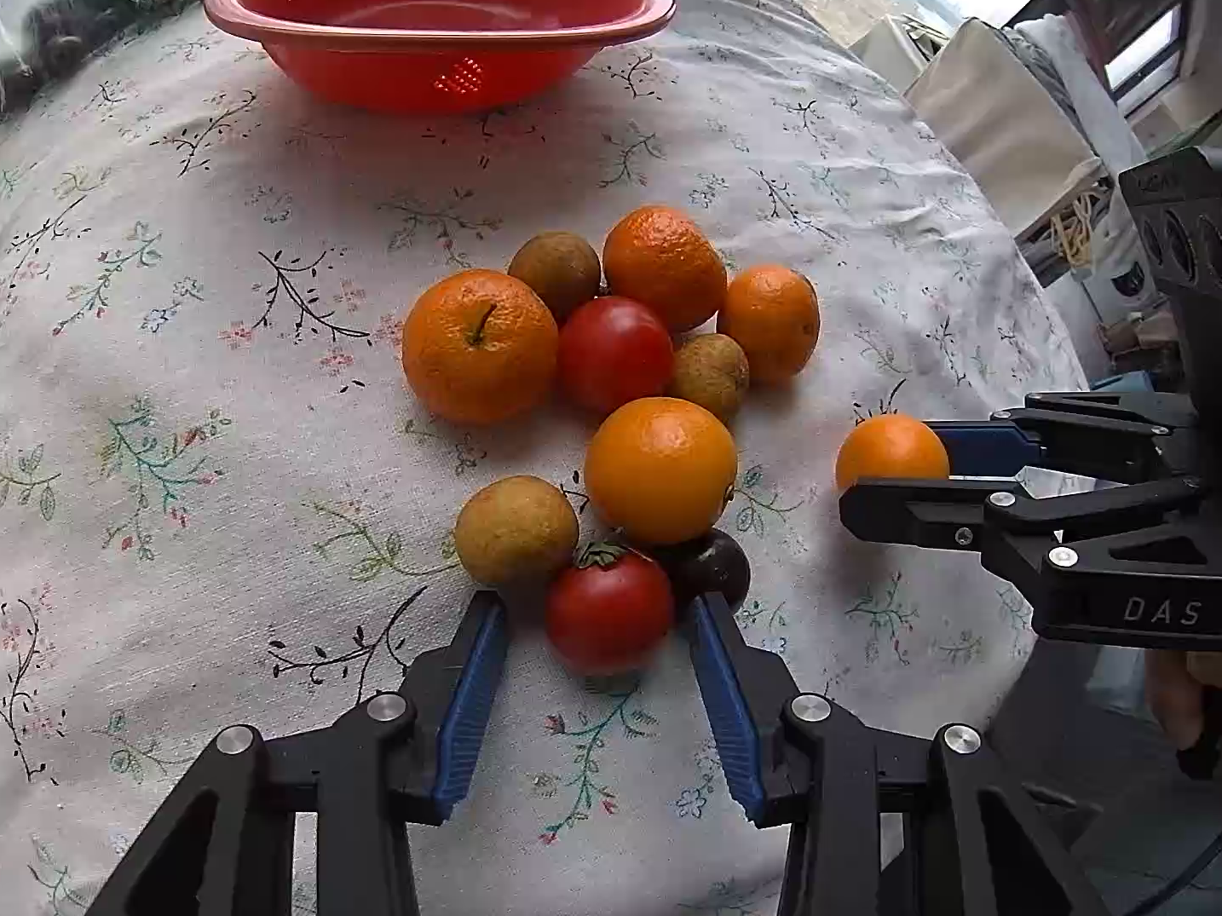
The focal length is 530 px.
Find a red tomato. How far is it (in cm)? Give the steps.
Pixel: (608, 609)
Endpoints: (560, 660), (658, 563)
Apparent span = sqrt((658 - 560)**2 + (660 - 563)**2) = 138 px
Real span ~ 3.1 cm
Depth = focal length * real span / apparent span = 530 * 3.1 / 138 = 11.9 cm
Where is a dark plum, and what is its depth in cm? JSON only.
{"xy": [716, 567], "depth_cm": 12.7}
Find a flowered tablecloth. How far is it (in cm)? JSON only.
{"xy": [186, 438], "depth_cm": 10.7}
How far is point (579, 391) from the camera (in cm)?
13.5
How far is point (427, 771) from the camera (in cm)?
6.8
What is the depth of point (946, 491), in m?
0.116
